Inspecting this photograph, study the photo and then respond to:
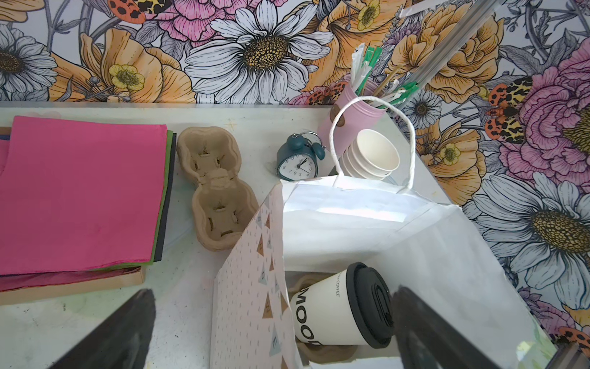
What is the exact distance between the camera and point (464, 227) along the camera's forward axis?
265mm

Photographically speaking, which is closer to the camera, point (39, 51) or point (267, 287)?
point (267, 287)

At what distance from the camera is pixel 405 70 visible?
0.795 m

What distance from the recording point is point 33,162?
0.991 feet

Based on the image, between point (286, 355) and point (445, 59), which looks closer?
point (286, 355)

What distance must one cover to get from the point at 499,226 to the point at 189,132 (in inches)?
33.15

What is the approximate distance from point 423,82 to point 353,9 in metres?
0.427

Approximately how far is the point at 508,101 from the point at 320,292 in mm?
712

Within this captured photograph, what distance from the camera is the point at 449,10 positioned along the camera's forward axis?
651mm

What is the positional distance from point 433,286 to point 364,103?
0.356 m

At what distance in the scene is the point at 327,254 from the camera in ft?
1.155

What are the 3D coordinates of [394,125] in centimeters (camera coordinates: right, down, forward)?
(33.3, -19.0, 84.6)

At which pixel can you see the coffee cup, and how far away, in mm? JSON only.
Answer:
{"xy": [336, 308], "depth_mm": 306}

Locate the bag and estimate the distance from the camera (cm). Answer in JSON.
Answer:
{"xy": [350, 214], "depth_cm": 26.7}

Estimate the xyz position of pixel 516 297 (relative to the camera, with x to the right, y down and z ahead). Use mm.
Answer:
(185, 87, 231)

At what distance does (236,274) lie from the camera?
257 millimetres

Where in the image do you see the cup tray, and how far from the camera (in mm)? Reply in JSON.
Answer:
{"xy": [218, 189], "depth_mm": 396}

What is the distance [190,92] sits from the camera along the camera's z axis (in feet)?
1.739

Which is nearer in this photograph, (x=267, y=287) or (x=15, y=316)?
(x=267, y=287)

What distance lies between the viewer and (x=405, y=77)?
2.723 ft
